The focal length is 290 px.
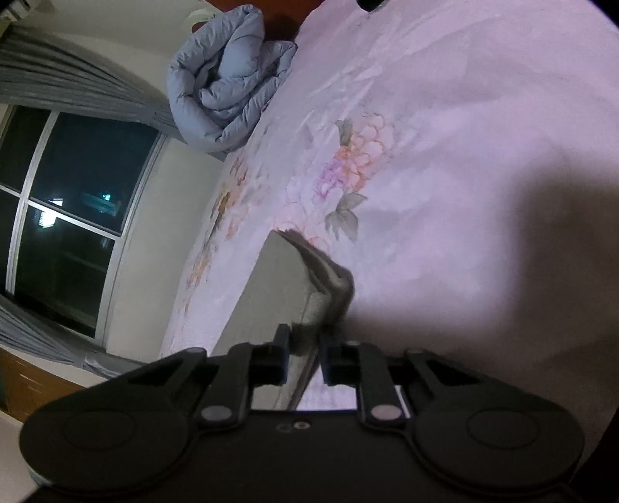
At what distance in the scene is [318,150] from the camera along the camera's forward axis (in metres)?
0.280

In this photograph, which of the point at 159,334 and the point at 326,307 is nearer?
the point at 326,307

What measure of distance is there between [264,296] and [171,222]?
1.690 metres

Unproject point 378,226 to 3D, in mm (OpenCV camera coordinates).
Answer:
(44, -22, 165)

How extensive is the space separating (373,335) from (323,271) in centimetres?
5.3

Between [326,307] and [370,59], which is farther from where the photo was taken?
[370,59]

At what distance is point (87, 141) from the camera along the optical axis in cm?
137.6

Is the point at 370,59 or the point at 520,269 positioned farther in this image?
the point at 370,59

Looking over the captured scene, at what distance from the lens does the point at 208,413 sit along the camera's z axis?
0.183 feet

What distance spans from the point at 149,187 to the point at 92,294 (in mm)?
855

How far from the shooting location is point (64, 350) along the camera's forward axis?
1378 millimetres

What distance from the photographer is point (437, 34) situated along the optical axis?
157 millimetres

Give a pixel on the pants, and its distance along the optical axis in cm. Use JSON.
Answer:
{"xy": [286, 286], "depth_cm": 19.1}

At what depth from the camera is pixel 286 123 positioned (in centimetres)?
45.5

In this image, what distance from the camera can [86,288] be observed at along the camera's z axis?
62.42 inches

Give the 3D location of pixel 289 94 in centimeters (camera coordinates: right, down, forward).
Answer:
(-3.1, -36.8, 54.5)

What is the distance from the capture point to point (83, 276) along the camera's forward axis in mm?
1567

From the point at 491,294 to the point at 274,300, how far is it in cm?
14.3
